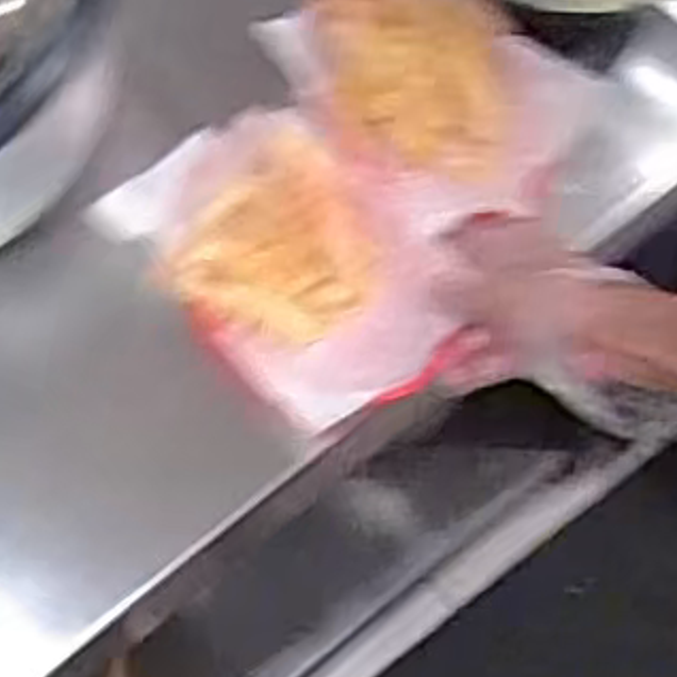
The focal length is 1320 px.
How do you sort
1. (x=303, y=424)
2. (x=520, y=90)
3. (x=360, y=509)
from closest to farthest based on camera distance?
(x=303, y=424)
(x=520, y=90)
(x=360, y=509)

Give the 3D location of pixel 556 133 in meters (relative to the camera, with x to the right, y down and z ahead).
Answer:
(0.140, -0.131, 0.857)

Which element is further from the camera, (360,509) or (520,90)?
(360,509)

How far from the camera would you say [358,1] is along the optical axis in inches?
36.14

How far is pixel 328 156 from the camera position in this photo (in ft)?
2.845

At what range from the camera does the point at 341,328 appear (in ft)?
2.750

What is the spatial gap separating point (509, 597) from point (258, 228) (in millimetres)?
863

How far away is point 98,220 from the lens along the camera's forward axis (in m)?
0.852

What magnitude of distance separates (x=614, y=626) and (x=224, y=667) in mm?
485

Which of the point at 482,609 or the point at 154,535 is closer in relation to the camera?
the point at 154,535

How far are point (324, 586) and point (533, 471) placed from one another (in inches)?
11.13

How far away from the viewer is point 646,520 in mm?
1576

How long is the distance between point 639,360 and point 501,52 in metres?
0.286

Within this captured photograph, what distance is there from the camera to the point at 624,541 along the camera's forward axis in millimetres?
1578

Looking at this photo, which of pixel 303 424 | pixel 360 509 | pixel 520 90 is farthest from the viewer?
pixel 360 509

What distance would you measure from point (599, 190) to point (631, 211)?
0.129 feet

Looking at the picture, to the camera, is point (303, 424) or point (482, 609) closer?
point (303, 424)

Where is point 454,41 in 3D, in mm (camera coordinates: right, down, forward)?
(78, -198, 899)

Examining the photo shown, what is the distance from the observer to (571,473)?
5.091ft

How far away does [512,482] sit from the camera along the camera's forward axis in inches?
59.86

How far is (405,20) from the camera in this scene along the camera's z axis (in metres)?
0.906

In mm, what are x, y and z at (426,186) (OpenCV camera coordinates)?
(59, -100, 881)

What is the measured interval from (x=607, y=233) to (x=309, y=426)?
0.265m
